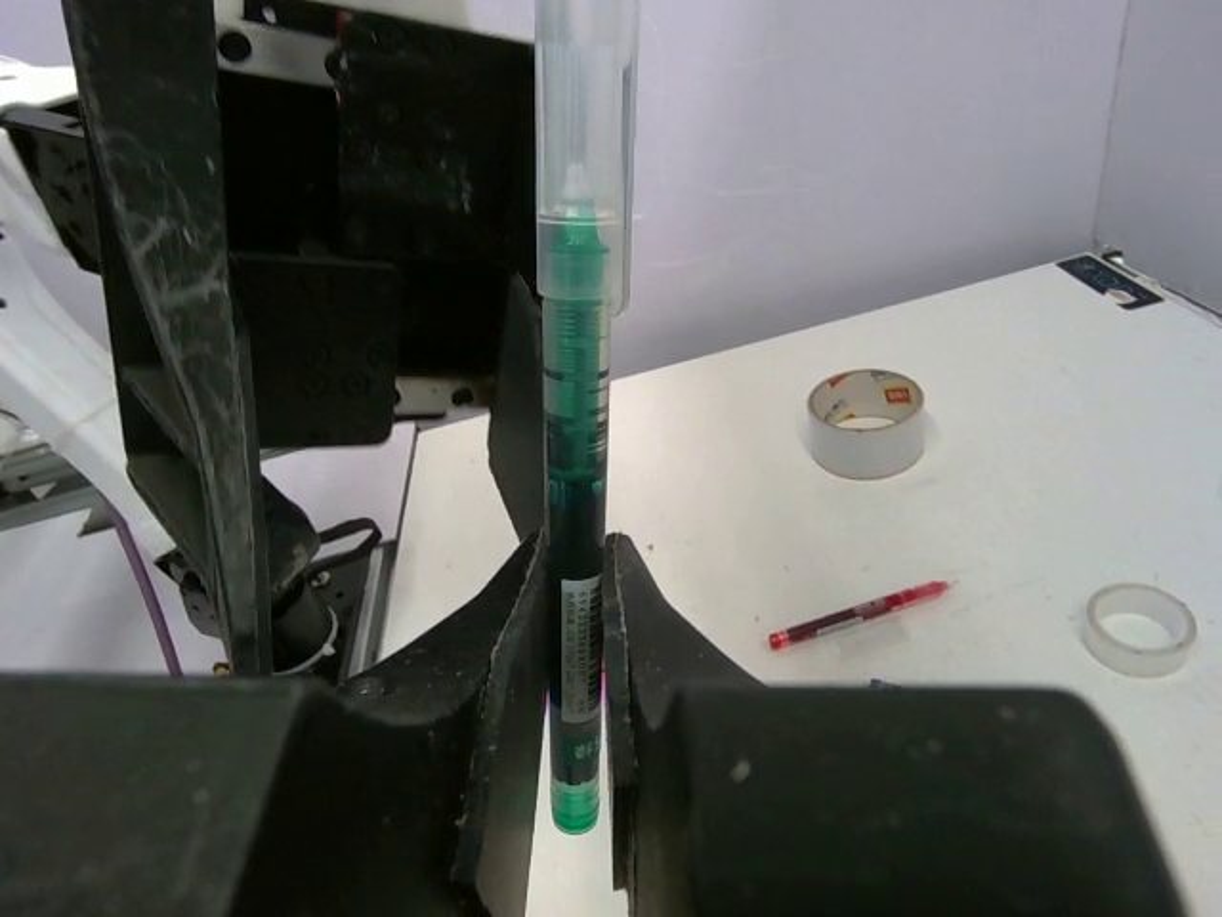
* **line length the red pen at x=871, y=610 to the tape roll at x=888, y=447:** 13.6 centimeters
* **width of the tape roll at x=888, y=447 in scene:** 7.9 centimeters
* **farther one between the tape roll at x=888, y=447 and the red pen at x=871, y=610:** The tape roll
